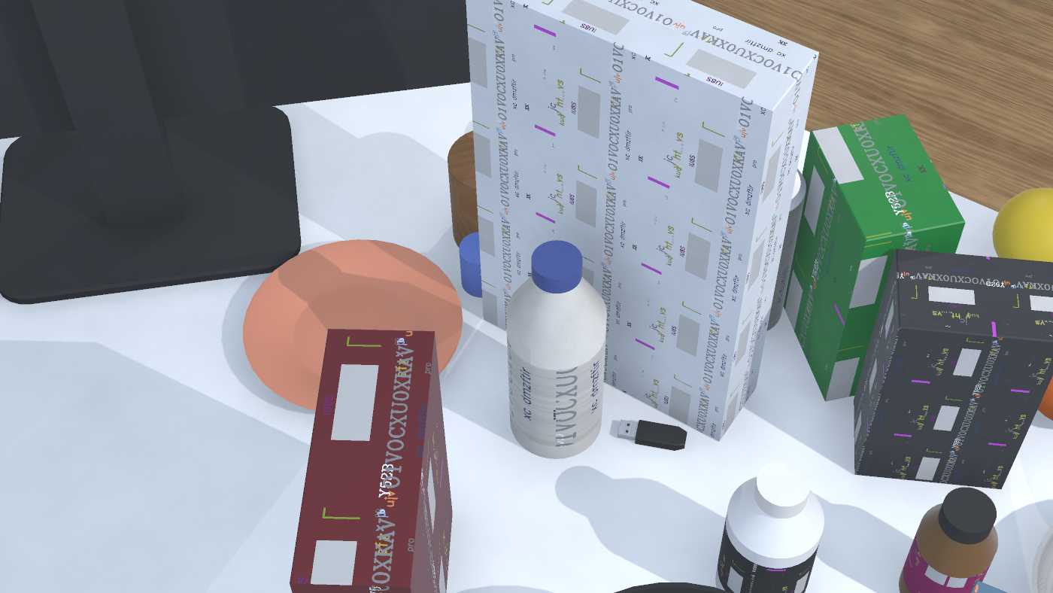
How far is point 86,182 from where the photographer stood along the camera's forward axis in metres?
1.13

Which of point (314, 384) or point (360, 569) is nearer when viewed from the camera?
point (360, 569)

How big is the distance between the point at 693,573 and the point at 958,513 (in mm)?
171

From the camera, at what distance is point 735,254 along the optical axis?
849mm

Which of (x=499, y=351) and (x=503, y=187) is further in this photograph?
(x=499, y=351)

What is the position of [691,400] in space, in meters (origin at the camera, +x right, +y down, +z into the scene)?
(0.108, 0.068, 0.977)

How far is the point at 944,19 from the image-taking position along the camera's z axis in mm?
2286

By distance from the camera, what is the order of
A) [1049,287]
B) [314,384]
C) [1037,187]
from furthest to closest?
[1037,187], [314,384], [1049,287]

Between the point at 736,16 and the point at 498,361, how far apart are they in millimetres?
1389

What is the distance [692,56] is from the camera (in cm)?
77.9

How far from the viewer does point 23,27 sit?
0.98 meters

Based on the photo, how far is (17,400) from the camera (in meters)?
1.02

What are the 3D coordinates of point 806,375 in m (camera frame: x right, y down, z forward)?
(0.192, 0.054, 1.025)

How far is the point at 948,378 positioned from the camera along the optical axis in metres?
0.88

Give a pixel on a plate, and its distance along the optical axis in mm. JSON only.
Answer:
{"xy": [344, 300], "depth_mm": 1066}

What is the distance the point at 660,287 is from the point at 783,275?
0.422ft

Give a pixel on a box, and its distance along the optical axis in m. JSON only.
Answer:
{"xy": [376, 469], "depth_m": 0.754}

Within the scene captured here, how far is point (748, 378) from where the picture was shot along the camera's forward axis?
984 millimetres

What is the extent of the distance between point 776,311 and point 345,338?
35.2 centimetres
